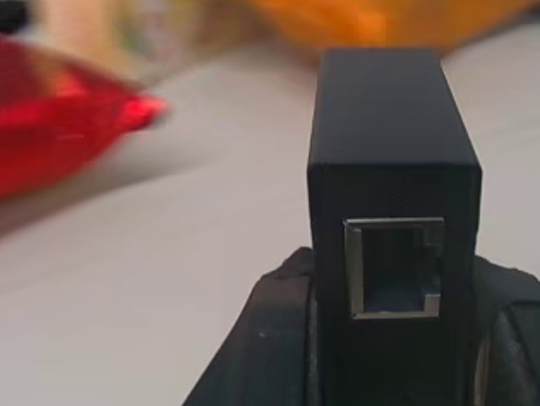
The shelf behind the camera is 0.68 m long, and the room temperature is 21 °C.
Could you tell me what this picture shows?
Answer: A black rectangular device with a metal-edged port is held between dark gripper fingers above a pale surface, with blurry red and orange items behind it.
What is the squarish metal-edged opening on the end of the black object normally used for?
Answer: Plugging in a network cable
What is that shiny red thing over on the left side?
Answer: It looks like a shiny red wrapper or bag, though it is blurry.
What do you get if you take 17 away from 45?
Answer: 28
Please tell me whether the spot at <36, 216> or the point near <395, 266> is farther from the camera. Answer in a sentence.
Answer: Out of the spot at <36, 216> and the point near <395, 266>, the one further from the camera is the spot at <36, 216>.
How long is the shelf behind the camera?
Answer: The shelf behind the camera is 0.68 m long.
